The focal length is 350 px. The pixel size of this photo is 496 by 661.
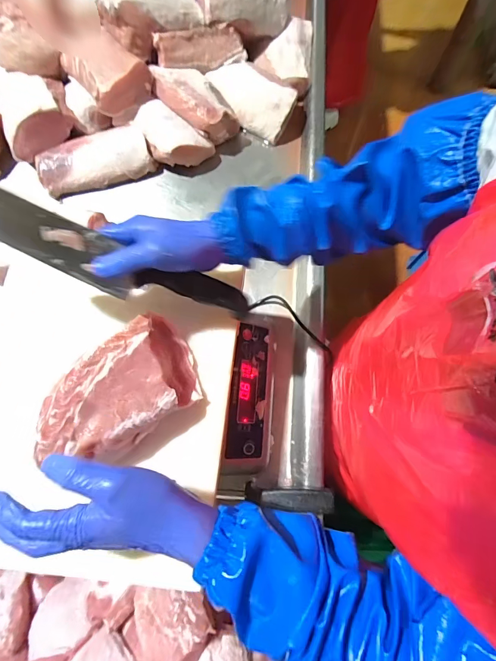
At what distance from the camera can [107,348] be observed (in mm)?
361

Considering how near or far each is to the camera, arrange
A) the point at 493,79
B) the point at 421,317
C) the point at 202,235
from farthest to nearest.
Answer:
the point at 493,79
the point at 202,235
the point at 421,317

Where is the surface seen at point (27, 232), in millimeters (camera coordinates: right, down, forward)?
(-196, -88, 319)

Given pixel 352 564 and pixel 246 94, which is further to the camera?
pixel 246 94

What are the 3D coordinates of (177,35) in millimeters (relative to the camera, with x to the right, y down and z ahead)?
(-131, -549, 629)

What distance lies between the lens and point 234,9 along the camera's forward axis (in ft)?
2.047

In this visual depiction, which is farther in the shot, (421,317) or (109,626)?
(109,626)

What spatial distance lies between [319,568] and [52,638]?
60.9 cm

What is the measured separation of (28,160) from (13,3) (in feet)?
1.118

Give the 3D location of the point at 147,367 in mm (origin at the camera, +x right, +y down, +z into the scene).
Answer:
(-101, 37, 367)

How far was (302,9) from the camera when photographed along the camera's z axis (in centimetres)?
78.8

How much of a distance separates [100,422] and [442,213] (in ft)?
1.235

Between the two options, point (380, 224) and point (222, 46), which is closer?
point (380, 224)

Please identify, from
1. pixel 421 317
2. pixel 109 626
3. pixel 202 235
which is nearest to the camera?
pixel 421 317

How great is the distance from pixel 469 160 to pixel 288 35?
2.025ft

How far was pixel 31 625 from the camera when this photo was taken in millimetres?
657

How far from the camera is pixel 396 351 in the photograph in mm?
273

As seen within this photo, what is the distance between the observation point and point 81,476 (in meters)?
0.273

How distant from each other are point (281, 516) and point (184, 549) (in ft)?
0.285

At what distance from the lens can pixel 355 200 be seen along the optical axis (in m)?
0.345

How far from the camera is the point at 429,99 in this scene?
5.582ft

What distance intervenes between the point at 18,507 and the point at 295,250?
1.075 ft

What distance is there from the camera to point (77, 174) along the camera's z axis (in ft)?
2.045
